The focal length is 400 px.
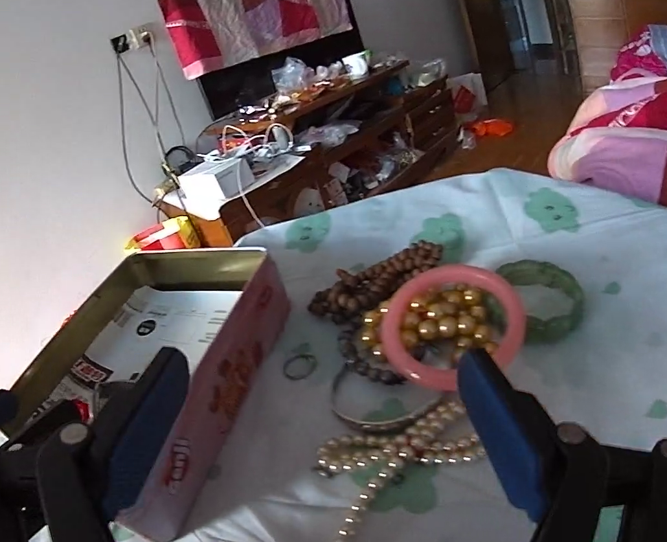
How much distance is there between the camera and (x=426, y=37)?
218.2cm

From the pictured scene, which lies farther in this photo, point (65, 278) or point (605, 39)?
point (605, 39)

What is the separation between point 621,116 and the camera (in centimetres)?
55.0

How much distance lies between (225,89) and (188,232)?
547mm

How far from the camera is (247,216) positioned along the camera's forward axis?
113.7cm

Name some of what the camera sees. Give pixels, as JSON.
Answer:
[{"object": "bed sheet", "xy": [655, 387]}, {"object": "small ring", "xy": [299, 366]}, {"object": "pink bangle", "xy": [406, 368]}, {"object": "green bangle", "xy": [568, 296]}, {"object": "silver bangle", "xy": [377, 419]}, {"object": "pearl necklace", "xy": [396, 452]}]

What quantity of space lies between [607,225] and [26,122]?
1503 mm

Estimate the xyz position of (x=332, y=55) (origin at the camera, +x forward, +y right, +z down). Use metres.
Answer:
(1.569, 0.002, -0.946)

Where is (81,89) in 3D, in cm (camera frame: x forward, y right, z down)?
(107.2, -87.4, -62.2)

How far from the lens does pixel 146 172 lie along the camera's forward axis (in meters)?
1.314

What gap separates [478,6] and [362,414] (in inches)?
130.57

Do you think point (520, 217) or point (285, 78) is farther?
point (285, 78)

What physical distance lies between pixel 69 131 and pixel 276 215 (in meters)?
0.800

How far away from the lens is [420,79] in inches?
62.79

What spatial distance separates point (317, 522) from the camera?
15.0 centimetres

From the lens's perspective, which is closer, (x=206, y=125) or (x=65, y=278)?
(x=65, y=278)

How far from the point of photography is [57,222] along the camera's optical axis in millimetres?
1141

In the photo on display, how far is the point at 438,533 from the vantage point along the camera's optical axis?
0.132 meters
